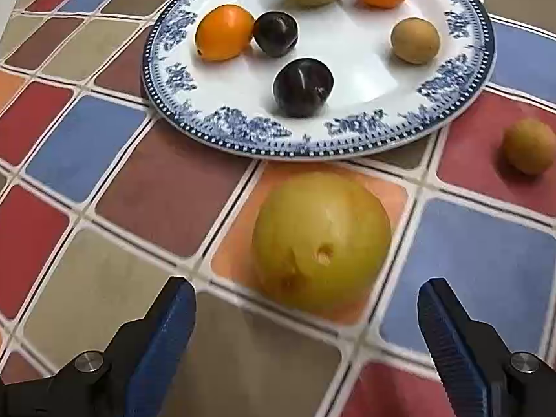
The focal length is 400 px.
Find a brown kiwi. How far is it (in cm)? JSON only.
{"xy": [415, 41], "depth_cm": 19.5}
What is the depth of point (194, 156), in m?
0.193
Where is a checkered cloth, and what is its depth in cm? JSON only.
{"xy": [473, 260], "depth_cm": 15.2}
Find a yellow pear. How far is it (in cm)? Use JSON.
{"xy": [321, 241], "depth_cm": 11.6}
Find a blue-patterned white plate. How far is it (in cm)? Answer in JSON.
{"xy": [247, 131], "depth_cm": 18.3}
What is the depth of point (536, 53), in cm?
21.5
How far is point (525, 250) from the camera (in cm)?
15.1
